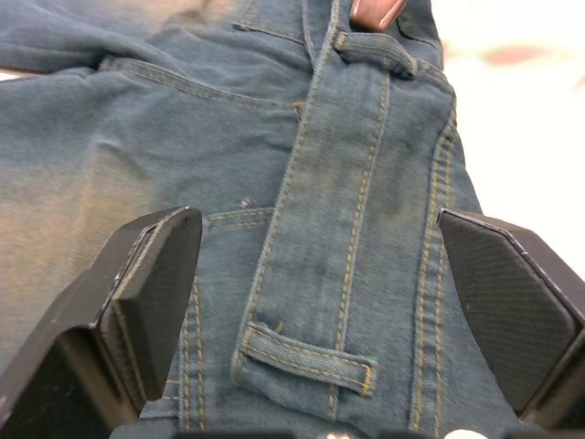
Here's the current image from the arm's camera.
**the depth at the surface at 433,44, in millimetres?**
Depth: 274 mm.

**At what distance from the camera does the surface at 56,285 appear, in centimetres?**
The surface at 56,285 sits about 16.4 cm away.

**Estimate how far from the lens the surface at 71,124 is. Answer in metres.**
Estimated at 0.218 m.

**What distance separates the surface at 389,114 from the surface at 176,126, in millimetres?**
Roughly 126 mm in a straight line.

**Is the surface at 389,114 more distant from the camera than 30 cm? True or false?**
false

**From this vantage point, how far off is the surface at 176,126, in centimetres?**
21.5 cm or so.

